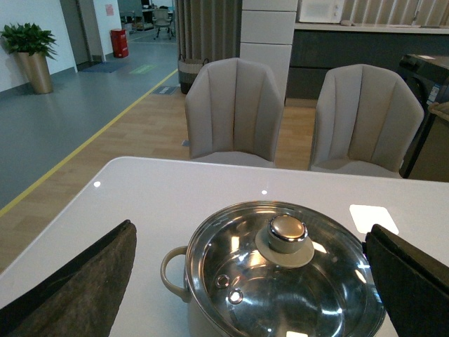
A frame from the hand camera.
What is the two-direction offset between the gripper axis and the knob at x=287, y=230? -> Right: 2.6in and down: 5.9in.
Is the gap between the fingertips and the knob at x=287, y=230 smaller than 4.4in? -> No.
